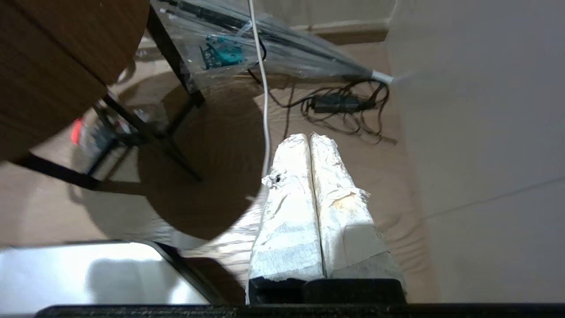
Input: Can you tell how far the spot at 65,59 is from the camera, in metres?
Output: 0.249 metres
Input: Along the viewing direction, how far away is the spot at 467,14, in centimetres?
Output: 43.6 centimetres
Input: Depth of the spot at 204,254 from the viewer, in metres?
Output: 0.715 metres
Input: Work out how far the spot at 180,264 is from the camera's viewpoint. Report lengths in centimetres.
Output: 46.0 centimetres
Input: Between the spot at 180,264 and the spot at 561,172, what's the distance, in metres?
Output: 0.522 metres
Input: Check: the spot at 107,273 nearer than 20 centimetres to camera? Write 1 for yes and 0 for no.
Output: 0
